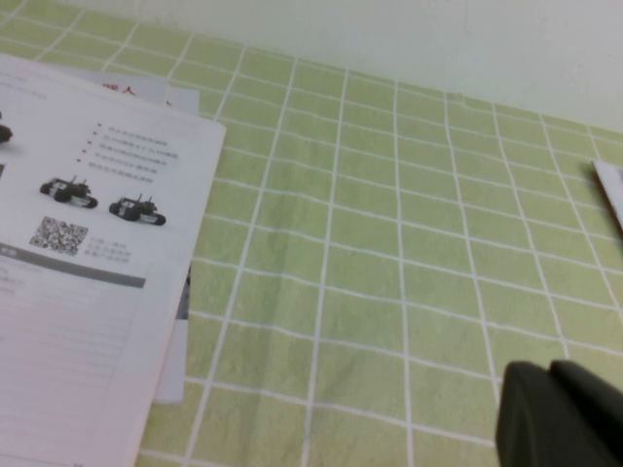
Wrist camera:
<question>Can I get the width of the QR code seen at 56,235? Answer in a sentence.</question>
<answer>The QR code seen at 56,235 is approximately 2.3 cm in width.</answer>
